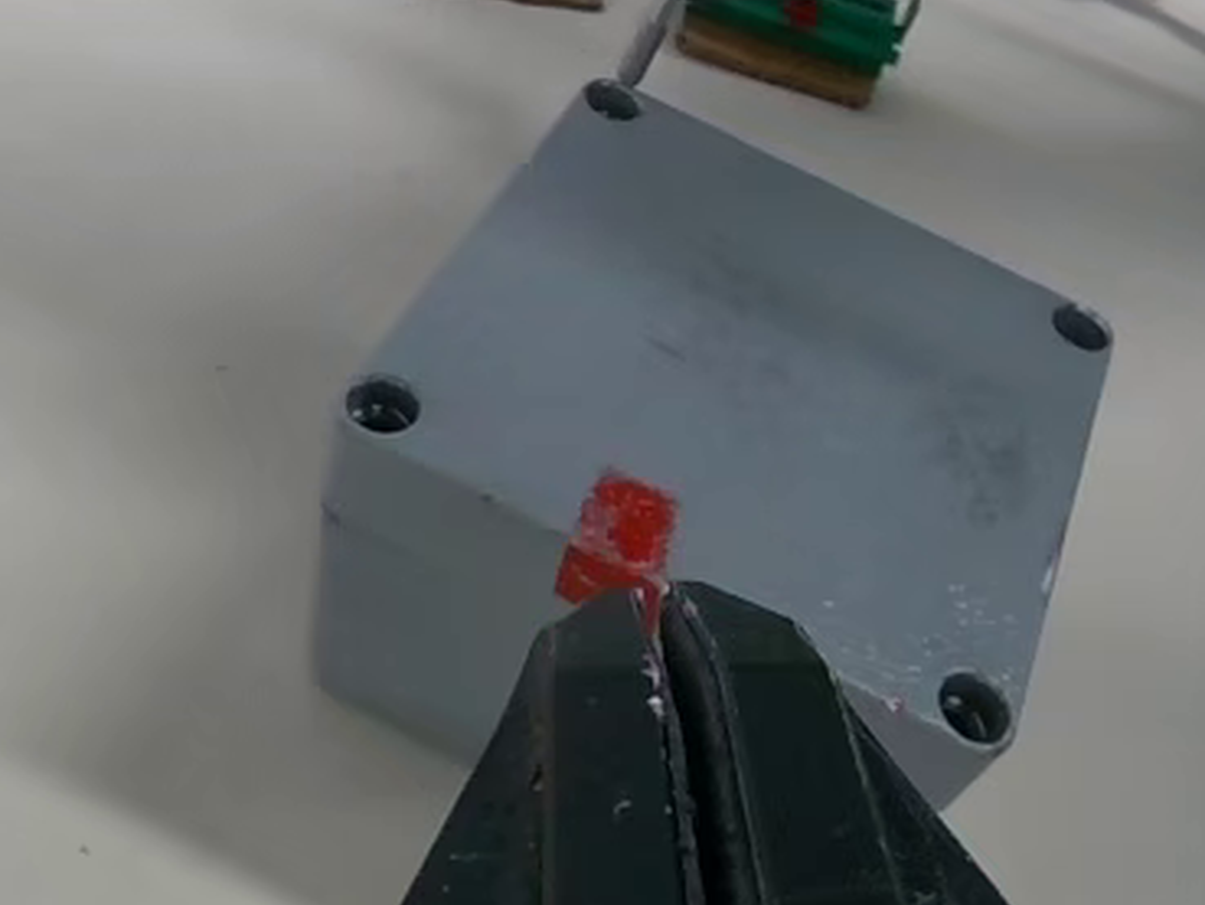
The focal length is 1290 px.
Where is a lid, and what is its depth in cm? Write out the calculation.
Pixel: (772, 413)
Opposite edges: (429, 291), (1069, 508)
Size in pixels = sqrt((1069 - 429)**2 + (508 - 291)**2) = 676 px
Actual size ~ 7.7 cm
Distance from the camera = focal length * actual size / size in pixels = 1290 * 7.7 / 676 = 14.7 cm
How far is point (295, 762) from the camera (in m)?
0.167
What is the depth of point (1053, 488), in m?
0.148
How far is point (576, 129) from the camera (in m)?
0.159
